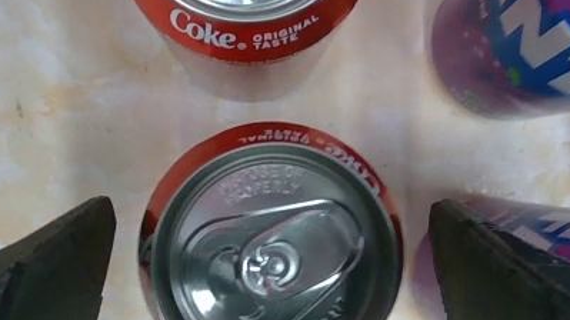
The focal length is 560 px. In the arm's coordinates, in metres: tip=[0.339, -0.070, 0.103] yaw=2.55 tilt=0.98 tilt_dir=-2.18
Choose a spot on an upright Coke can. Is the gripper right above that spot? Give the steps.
Upright Coke can: pixel (273, 256)
Where the gripper would land: (272, 214)
Offset right in the image ≈ 0.000 m
Offset up in the image ≈ -0.009 m
Image right, in the arm's axes = (cos(yaw), sin(yaw)) = (cos(2.55), sin(2.55)) = (-0.830, 0.558)
Image up, in the arm's axes = (-sin(yaw), cos(yaw)) = (-0.558, -0.830)
Move = offset right · image right + offset up · image up = 0.000 · (-0.830, 0.558) + (-0.009) · (-0.558, -0.830) = (0.005, 0.007) m
Target = tip + move = (0.339, -0.070) + (0.005, 0.007) = (0.344, -0.063) m
Distance to move = √(0.005² + 0.007²) = 0.009 m
Lined up (within 0.02 m)? 0.009 < 0.02, so yes
